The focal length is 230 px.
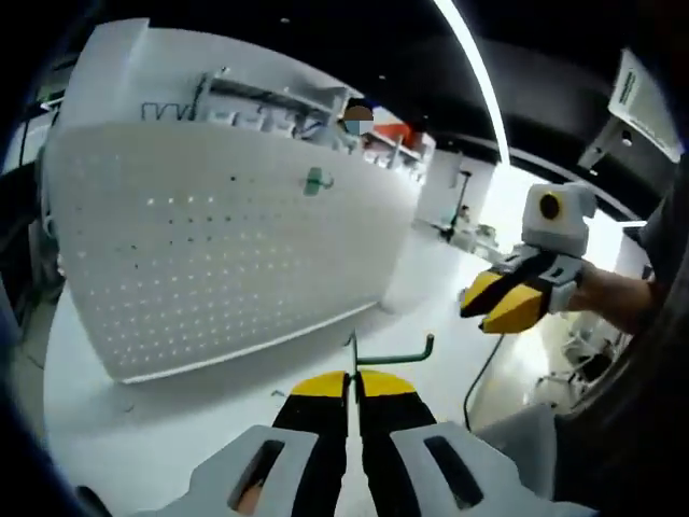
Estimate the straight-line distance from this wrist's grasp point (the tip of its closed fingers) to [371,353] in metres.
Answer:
0.383

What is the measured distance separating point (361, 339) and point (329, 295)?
128mm

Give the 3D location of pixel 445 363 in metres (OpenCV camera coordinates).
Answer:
(0.238, 0.243, 0.482)

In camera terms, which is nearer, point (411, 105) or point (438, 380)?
point (438, 380)

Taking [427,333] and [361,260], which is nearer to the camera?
[361,260]

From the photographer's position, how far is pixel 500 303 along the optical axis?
11.8 cm

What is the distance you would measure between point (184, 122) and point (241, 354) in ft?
1.256

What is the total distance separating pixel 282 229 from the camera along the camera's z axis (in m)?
0.333

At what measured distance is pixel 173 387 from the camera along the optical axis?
0.250 metres

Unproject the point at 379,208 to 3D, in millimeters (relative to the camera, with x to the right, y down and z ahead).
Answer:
(70, -119, 485)

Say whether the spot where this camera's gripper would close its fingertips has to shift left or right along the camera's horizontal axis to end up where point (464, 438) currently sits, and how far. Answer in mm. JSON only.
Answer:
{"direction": "right", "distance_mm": 36}

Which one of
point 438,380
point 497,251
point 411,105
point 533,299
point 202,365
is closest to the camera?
point 533,299

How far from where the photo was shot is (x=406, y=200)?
1.806ft

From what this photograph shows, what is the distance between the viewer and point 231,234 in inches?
10.85

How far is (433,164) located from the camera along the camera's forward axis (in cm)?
493.3

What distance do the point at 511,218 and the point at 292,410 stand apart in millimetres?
5771

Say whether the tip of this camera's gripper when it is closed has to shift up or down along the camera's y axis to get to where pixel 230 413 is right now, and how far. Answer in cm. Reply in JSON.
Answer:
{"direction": "down", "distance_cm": 17.5}

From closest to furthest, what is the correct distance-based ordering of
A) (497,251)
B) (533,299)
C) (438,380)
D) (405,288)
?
1. (533,299)
2. (438,380)
3. (405,288)
4. (497,251)

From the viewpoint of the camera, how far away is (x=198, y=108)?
1271 mm

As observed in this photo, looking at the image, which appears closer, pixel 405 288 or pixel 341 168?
pixel 341 168

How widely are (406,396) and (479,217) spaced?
18.857 feet

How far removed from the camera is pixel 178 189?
0.197m

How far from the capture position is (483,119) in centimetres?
285.2

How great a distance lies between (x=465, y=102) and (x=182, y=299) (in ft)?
13.191

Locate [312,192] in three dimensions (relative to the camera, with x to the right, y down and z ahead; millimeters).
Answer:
(-53, -111, 342)

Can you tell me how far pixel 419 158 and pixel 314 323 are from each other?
4.729 m

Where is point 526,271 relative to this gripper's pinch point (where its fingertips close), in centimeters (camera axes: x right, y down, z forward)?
(15.6, -4.3, 2.7)
